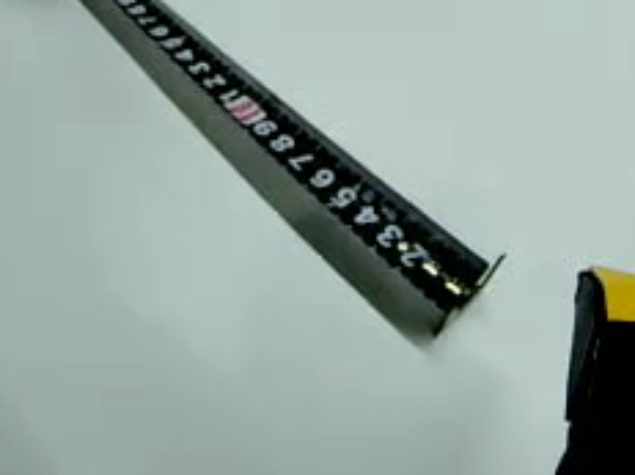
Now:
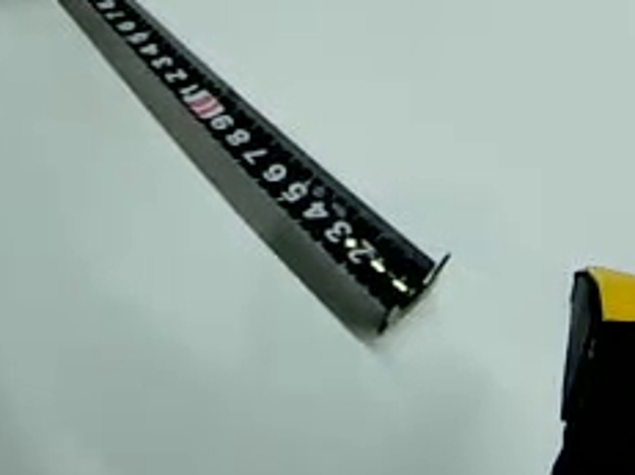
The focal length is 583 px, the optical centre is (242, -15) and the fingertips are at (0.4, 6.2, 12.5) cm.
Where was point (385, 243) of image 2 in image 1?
[437, 246]
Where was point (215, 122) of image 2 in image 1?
[258, 128]
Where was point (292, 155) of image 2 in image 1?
[339, 160]
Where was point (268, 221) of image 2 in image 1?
[316, 226]
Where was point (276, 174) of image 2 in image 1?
[323, 179]
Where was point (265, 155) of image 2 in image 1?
[311, 160]
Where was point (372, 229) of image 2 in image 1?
[423, 232]
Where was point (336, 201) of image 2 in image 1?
[386, 205]
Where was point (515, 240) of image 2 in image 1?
[542, 238]
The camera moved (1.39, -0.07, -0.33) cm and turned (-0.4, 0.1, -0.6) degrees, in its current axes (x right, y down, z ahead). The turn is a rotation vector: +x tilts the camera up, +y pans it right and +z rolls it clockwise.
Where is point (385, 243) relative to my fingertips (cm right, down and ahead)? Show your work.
Match in image 1: (437, 246)
Lens distortion: too large to triangulate
Depth by eye ≈ 16.0 cm
Right of the camera ≈ 4.3 cm
Down from the camera ≈ 7.8 cm
Offset = (right, down, depth) - fingertips = (4.3, 7.8, 16.0) - (0.4, 6.2, 12.5) = (3.9, 1.6, 3.5) cm
Would closing now pinch that exact spot? no
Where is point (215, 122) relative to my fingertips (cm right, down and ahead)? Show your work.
Match in image 1: (258, 128)
Lens distortion: small
Without the rotation = (258, 128) rotated by (0.4, -0.1, 0.6) degrees = (255, 124)
Parallax in x = 255 - 215 = 40 px
Pixels from centre = 255 - 242 = 13 px
Depth = (focal length * move right - pixels from centre * move ahead) / parallax = (583 * 1.39 - 13 * (-0.33)) / 40 = (810.37 - (-4.29)) / 40 = 814.66 / 40 = 20.4 cm
Right of the camera = (x - centre x) * depth / focal length = (215 - 242) * 20.4 / 583 = -0.9 cm
Down from the camera = (y - centre y) * depth / focal length = (122 - (-15)) * 20.4 / 583 = 4.8 cm
Offset = (right, down, depth) - fingertips = (-0.9, 4.8, 20.4) - (0.4, 6.2, 12.5) = (-1.3, -1.4, 7.9) cm
Would closing now pinch that exact spot? no
